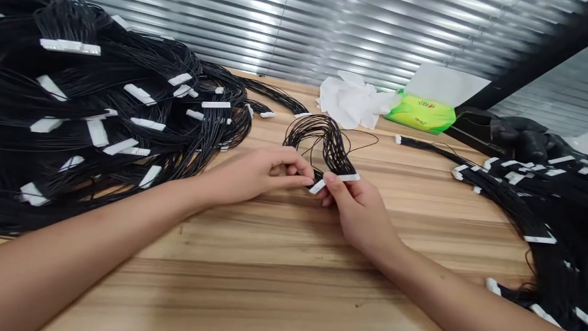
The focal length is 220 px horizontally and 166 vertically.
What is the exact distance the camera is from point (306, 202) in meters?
0.279

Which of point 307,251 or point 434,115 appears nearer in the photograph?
point 307,251

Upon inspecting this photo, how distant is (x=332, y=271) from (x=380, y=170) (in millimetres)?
202

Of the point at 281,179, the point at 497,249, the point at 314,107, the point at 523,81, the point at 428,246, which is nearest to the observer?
the point at 281,179

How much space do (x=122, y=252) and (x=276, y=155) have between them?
0.160m

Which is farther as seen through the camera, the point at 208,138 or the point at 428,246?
the point at 428,246

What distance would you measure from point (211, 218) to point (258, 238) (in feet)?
0.182

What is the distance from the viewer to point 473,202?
1.185 feet

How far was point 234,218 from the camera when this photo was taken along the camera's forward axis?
0.811 feet

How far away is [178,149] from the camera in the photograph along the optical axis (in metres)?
0.249

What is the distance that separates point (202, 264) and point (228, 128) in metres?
0.202

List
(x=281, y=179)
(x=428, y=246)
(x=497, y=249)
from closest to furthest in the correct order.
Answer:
(x=281, y=179) → (x=428, y=246) → (x=497, y=249)

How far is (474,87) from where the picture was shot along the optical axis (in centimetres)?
39.4

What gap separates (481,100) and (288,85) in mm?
502

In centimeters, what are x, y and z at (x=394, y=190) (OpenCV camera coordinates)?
(14.8, 4.6, 33.0)

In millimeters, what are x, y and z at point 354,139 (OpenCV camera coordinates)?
(105, -61, 374)

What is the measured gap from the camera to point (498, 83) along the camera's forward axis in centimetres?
48.9

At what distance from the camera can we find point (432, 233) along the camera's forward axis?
0.977 ft

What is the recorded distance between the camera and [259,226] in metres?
0.248

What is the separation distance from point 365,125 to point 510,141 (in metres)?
0.377

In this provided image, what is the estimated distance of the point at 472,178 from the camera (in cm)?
38.3

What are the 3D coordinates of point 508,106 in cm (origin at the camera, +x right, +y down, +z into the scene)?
(63.0, -23.1, 60.7)

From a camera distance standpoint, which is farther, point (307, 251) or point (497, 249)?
point (497, 249)
